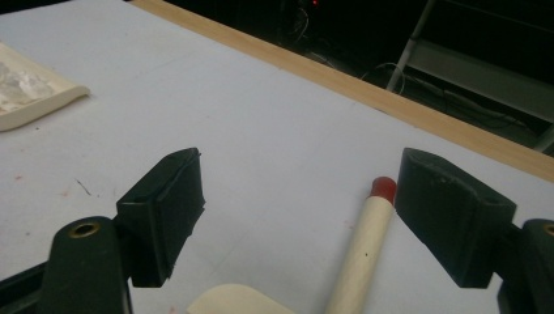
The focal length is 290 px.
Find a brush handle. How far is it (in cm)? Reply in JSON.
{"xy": [346, 301], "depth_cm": 18.2}
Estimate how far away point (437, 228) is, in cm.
7.9
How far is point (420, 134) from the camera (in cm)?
33.8
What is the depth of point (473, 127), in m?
0.395
